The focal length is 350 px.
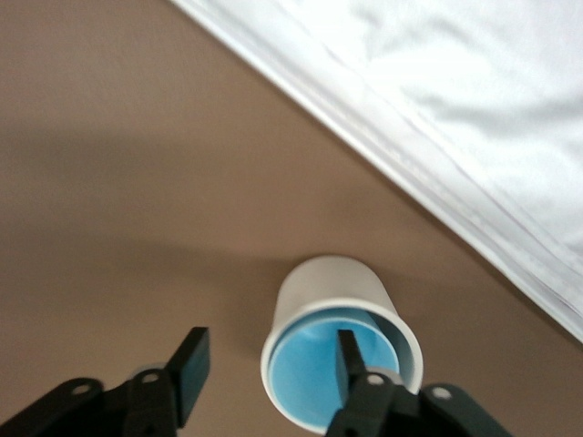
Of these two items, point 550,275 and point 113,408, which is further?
point 550,275

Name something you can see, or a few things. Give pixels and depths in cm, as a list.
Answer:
- blue cup (305, 378): 23.9 cm
- white mug (332, 282): 22.5 cm

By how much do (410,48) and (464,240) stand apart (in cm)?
14.5

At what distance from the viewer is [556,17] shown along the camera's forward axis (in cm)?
22.8

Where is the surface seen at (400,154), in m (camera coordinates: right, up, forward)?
(0.075, 0.048, 0.250)

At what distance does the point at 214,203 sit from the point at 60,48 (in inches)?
5.95

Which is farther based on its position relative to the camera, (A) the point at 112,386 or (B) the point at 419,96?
(A) the point at 112,386

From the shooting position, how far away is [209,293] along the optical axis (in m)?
0.289

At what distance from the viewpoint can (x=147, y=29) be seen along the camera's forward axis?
0.241m

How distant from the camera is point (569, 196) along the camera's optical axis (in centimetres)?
25.6

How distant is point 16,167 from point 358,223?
26.5 centimetres

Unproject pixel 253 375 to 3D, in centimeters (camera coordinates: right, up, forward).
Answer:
(-3.6, -13.4, 30.7)

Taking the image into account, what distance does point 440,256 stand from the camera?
0.898 ft

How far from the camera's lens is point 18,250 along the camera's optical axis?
28.6 centimetres

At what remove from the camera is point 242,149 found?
259 millimetres

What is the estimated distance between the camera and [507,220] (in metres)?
0.260

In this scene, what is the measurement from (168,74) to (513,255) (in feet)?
0.941
